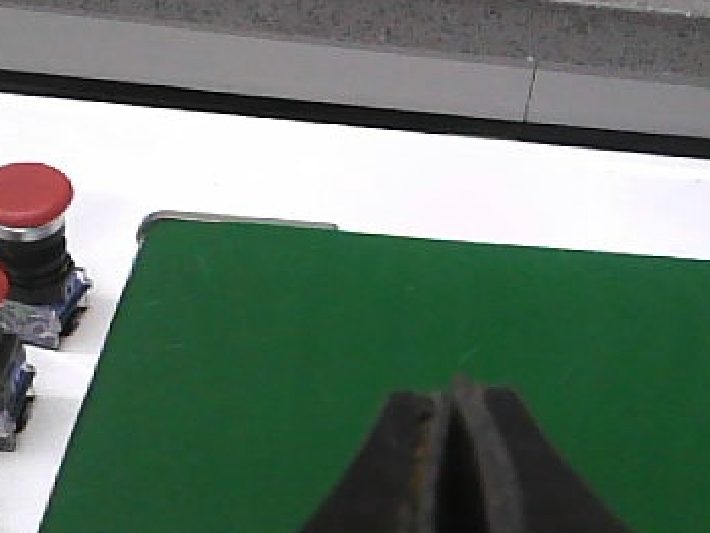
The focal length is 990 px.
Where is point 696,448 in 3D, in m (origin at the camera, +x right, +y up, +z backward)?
(0.117, -0.063, -0.338)

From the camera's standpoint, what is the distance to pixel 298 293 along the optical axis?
388 mm

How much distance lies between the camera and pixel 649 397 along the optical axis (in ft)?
1.164

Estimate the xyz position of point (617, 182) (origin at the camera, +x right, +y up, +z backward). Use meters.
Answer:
(0.153, 0.049, -0.570)

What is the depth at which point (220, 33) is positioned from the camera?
0.570 metres

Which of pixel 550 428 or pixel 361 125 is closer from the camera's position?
pixel 550 428

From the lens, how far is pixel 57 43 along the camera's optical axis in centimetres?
58.7

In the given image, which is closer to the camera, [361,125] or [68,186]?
[68,186]

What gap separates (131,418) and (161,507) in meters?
0.037

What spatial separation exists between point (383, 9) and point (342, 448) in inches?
11.53

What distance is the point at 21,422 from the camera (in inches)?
16.59

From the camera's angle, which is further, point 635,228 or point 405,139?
point 405,139

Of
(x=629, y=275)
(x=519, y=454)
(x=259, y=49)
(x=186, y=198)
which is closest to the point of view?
(x=519, y=454)

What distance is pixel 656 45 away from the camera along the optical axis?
0.544 m

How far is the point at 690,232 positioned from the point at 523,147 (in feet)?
0.369

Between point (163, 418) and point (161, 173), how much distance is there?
0.238m

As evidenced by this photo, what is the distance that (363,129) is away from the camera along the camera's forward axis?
596 millimetres

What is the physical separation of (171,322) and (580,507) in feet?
0.982

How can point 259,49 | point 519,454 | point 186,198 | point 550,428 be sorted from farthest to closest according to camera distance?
point 259,49
point 186,198
point 550,428
point 519,454

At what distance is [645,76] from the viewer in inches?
22.14

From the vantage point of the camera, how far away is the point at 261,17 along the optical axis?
55.9 cm

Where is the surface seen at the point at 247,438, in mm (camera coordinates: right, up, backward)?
(-35, -56, -335)

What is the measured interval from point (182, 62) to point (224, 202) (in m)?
0.105
